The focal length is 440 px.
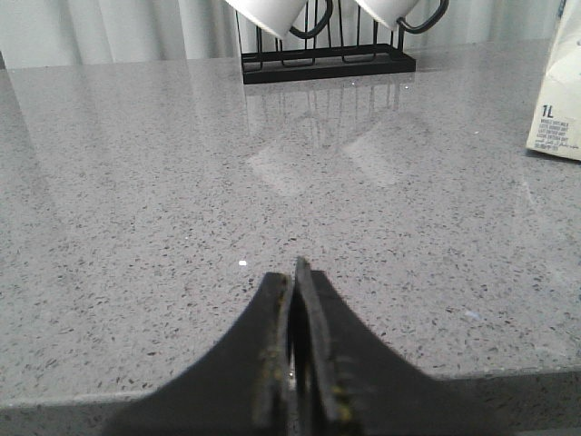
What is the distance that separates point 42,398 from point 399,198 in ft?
0.72

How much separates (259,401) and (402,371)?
24 millimetres

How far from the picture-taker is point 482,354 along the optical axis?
0.18m

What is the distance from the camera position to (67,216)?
0.955ft

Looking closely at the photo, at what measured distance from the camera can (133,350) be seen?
190mm

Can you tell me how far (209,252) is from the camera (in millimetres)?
248

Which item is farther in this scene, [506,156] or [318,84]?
[318,84]

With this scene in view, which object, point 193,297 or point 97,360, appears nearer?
point 97,360

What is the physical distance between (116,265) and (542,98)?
0.991 ft

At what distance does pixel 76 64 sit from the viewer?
0.73 meters

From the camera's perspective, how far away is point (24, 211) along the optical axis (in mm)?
301

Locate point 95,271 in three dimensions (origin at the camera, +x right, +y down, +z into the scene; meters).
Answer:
(-0.104, 0.039, 0.239)

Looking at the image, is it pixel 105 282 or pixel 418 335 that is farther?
pixel 105 282

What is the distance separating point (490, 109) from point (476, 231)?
0.764ft

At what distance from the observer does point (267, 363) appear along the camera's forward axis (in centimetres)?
7.2

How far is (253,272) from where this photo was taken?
23.1 centimetres

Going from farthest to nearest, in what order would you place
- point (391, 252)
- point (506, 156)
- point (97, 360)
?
point (506, 156)
point (391, 252)
point (97, 360)

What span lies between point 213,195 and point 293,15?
311mm

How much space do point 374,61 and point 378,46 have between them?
0.163 feet

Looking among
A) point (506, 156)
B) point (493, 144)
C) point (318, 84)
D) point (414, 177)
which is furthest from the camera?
point (318, 84)

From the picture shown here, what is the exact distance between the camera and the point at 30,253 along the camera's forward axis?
25.7cm

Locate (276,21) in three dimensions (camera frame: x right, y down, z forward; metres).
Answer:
(-0.017, -0.203, 0.516)

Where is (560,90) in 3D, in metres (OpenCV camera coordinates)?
(0.186, -0.074, 0.310)
